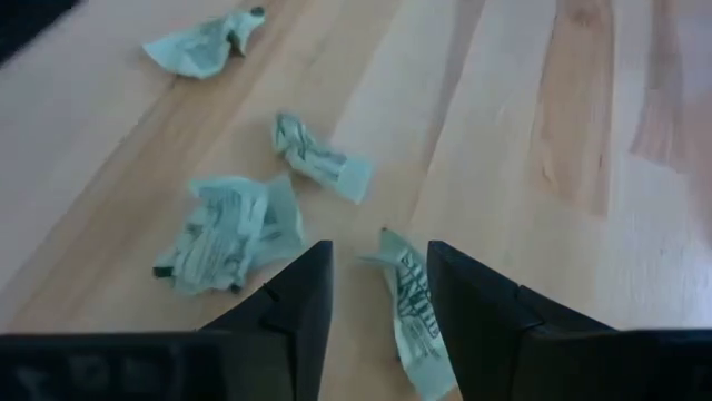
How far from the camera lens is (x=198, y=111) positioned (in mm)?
160

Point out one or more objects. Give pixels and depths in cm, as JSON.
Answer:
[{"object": "crumpled wad", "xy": [225, 230], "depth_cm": 11.8}]

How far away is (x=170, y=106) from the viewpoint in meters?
0.159

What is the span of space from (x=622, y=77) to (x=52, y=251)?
11.71 inches

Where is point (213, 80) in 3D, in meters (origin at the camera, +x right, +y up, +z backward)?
(-0.066, 0.055, -0.169)

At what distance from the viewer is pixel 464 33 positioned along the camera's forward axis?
0.213 metres

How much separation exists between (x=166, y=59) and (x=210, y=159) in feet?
0.180

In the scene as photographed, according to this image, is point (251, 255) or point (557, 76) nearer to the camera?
point (251, 255)

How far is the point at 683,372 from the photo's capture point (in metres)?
0.037

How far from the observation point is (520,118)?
0.189m

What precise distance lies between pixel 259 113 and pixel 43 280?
0.100 m

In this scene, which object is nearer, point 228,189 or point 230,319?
point 230,319

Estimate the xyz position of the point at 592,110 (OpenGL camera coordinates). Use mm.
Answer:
(133, 49, -201)

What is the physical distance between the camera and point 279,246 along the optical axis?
13.3 cm

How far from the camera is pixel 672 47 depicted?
239mm

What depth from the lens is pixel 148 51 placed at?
0.162m

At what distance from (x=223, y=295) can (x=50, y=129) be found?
100mm

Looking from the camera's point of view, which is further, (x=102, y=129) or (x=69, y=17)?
(x=69, y=17)
